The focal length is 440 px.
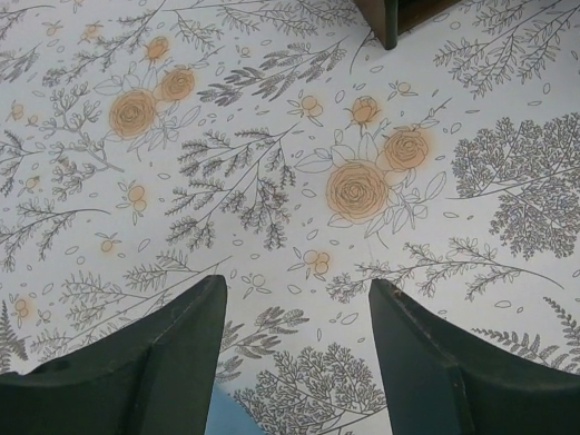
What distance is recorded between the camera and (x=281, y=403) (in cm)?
25.7

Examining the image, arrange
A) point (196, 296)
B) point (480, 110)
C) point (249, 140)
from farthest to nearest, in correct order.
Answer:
point (249, 140) → point (480, 110) → point (196, 296)

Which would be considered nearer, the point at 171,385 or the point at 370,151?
the point at 171,385

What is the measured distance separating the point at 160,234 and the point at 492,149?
0.224m

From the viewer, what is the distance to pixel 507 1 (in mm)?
288

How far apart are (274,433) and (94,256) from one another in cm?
17.5

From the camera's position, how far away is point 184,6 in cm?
35.1

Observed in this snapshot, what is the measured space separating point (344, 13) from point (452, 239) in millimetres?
178

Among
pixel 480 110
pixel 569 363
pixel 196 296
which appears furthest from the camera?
pixel 480 110

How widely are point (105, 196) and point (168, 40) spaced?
5.14 inches

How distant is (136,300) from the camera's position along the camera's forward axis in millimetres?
296

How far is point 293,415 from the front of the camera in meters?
0.253

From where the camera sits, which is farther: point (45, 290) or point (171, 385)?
point (45, 290)

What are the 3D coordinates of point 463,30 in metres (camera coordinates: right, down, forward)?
(0.116, -0.124, 0.290)

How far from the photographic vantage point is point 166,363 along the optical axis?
0.281 ft

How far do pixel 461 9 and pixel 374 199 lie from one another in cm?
14.4

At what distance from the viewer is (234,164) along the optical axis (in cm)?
30.5

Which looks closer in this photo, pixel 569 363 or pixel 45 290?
pixel 569 363

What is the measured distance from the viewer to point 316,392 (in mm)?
254

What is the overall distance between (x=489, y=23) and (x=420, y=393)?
279 mm

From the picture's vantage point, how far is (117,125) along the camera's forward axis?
337 mm

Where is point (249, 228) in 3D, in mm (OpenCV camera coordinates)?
(-26, 8, 290)

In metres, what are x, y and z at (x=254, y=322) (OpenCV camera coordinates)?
(-0.022, 0.066, 0.273)
